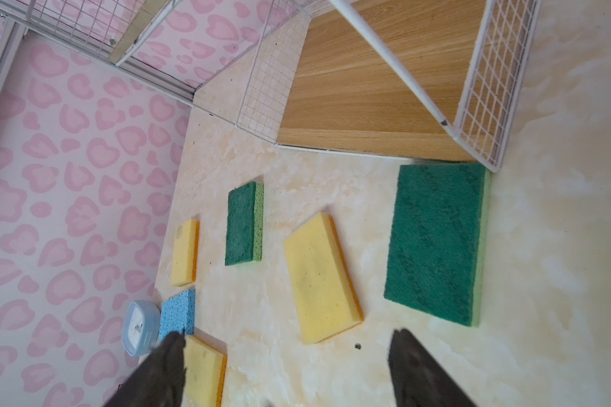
The approach-axis offset between the TCP and the yellow sponge at (325, 300) is 0.16 meters.
The distance from the fingertips to the green sponge at (442, 192) is 0.21 meters.
From the hand's current position, the yellow sponge at (325, 300) is to the right.
